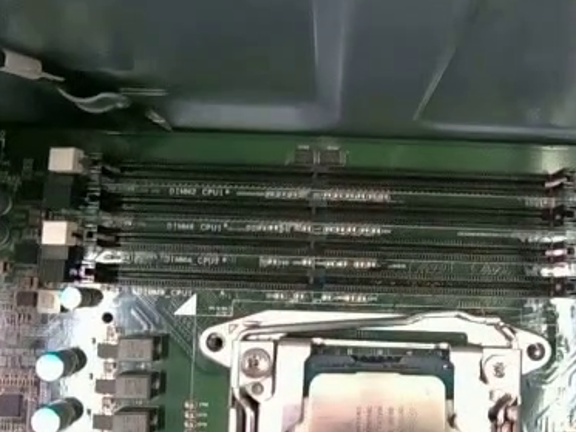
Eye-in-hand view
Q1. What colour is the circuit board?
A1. Green

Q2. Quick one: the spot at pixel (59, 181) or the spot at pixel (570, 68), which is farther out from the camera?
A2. The spot at pixel (59, 181)

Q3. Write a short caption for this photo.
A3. A computer motherboard with a processor in its socket below a row of memory slots.

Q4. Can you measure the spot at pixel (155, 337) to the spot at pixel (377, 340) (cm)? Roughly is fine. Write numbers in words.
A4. Six centimetres

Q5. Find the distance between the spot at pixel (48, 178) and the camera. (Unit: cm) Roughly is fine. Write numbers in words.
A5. Seventeen centimetres

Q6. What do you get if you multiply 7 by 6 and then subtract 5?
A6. Multiplying 7 by 6 and then subtracting 5 gives 37.

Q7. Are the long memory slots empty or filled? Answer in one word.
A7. Empty

